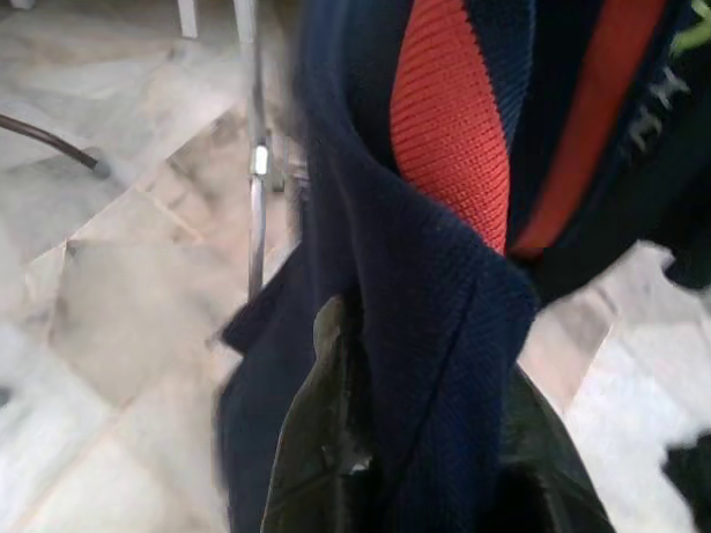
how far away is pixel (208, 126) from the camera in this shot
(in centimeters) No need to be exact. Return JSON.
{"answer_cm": 105}
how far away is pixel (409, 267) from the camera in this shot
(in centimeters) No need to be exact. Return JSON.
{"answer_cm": 6}
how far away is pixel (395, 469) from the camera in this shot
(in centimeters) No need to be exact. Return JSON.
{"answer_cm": 6}
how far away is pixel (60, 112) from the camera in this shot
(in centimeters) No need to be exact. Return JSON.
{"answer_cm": 100}
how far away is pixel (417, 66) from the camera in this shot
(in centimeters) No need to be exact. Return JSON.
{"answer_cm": 6}
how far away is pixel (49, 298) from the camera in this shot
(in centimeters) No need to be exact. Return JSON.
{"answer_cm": 79}
